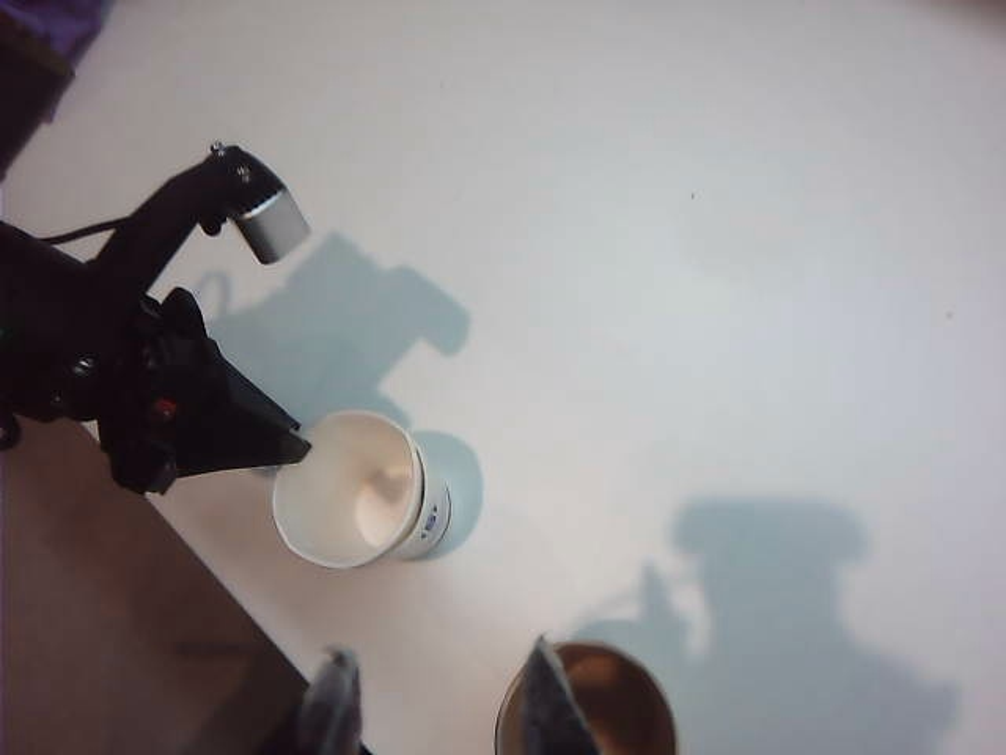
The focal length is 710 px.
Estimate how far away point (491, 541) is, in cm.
41.9
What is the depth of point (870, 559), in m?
0.38
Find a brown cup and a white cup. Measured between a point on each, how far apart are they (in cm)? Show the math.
Brown cup: at (616, 692), depth ~ 36.9 cm
White cup: at (365, 499), depth ~ 42.1 cm
Gap in the image plane ~ 16.7 cm
Depth gap = 42.1 - 36.9 = 5.2 cm
Straight-line distance = sqrt(gap in the image plane**2 + depth gap**2) = sqrt(16.7**2 + 5.2**2) = 17.5 cm
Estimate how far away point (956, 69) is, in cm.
45.5
